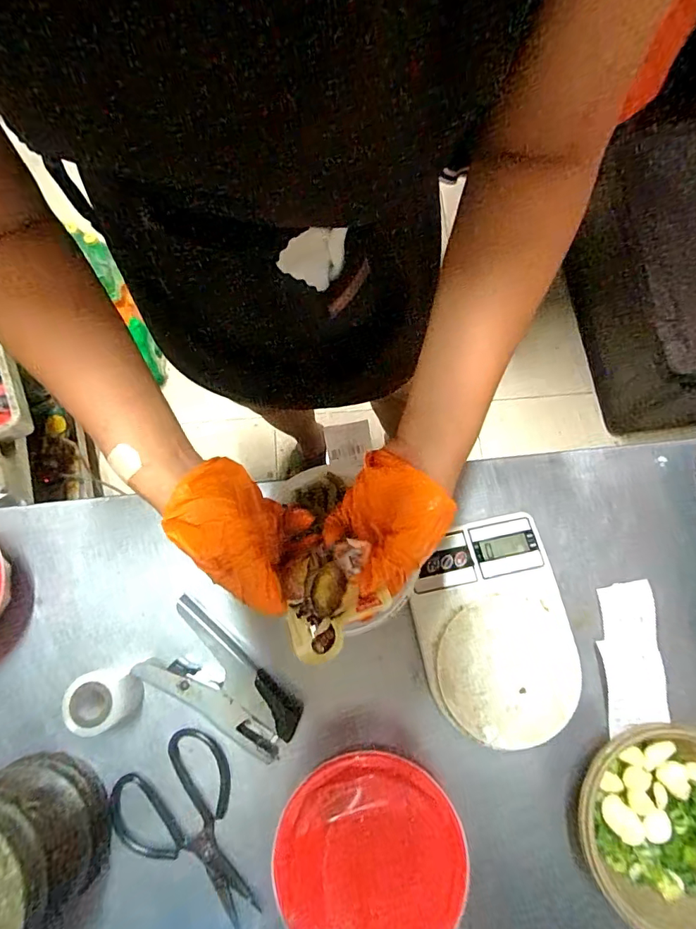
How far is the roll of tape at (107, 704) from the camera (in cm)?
45.3
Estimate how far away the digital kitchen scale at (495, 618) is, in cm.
47.9
